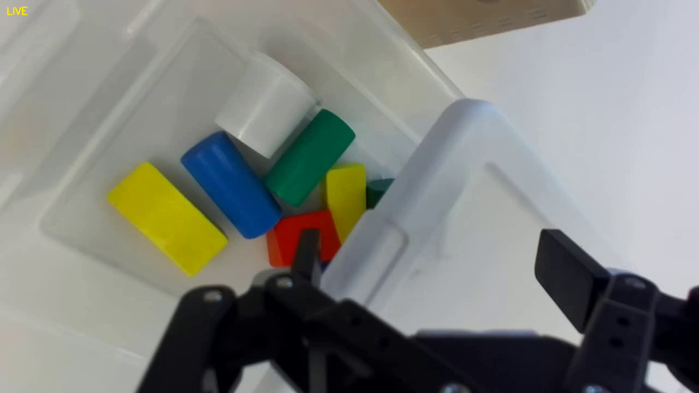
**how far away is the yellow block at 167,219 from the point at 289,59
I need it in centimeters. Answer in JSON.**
{"value_cm": 12}

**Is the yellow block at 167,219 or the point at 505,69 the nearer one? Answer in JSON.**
{"value": "yellow block at 167,219"}

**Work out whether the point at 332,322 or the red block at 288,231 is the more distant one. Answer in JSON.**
{"value": "red block at 288,231"}

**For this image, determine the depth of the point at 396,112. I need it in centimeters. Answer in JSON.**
{"value_cm": 29}

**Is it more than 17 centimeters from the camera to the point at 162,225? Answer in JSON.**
{"value": true}

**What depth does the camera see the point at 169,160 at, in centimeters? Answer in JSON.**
{"value_cm": 24}

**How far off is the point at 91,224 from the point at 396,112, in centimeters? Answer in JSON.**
{"value_cm": 21}

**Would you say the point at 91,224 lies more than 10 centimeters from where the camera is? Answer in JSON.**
{"value": true}

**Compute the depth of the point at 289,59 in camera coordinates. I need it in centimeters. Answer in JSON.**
{"value_cm": 25}

